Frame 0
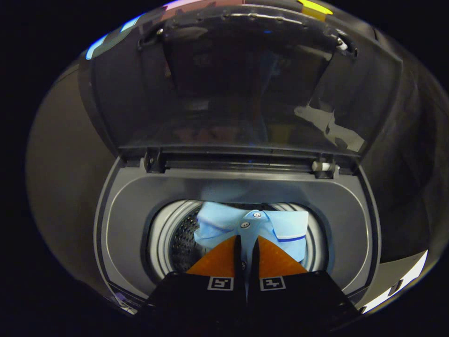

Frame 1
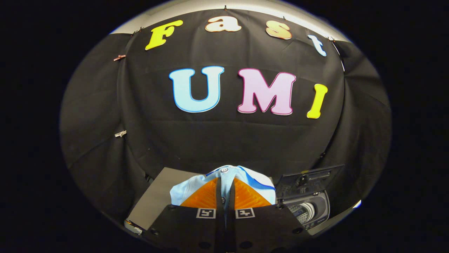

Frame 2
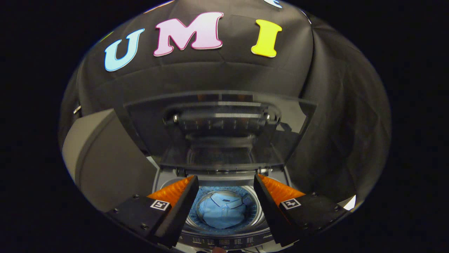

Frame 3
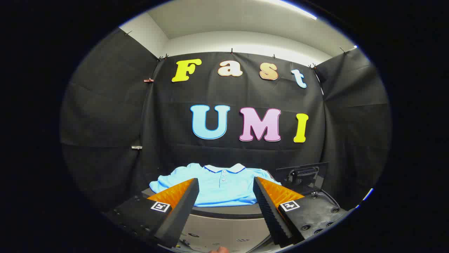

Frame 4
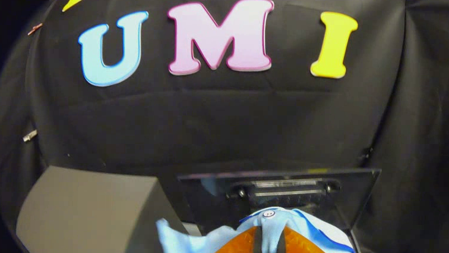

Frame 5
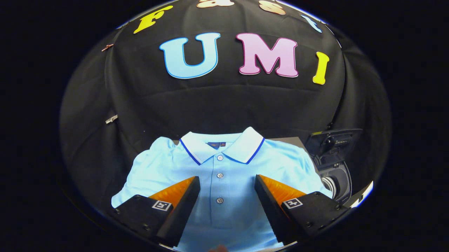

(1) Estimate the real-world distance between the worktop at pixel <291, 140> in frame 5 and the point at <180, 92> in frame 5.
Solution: 60.3 cm.
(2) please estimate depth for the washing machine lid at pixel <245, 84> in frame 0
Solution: 15.4 cm.
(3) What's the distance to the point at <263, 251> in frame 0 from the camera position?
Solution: 9.9 cm.
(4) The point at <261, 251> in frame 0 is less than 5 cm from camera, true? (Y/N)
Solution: N.
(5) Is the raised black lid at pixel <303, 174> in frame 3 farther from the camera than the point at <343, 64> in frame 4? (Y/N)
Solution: N.
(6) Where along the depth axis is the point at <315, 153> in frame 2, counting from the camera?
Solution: 56.3 cm.
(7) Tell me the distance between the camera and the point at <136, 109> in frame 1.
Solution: 63.1 cm.
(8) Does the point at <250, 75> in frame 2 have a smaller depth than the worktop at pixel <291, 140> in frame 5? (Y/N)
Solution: N.
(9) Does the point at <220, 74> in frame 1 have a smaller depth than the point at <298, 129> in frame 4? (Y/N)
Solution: Y.
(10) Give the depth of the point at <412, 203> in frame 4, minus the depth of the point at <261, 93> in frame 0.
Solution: 27.3 cm.
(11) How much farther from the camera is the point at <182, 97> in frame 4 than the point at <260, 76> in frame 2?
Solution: 14.1 cm.
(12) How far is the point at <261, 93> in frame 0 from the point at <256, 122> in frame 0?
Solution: 4.6 cm.
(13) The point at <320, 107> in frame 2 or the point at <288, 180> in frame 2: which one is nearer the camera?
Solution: The point at <288, 180> in frame 2.
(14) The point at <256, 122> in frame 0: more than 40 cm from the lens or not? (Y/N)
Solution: N.
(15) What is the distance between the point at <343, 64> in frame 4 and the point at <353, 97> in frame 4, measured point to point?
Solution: 16.5 cm.
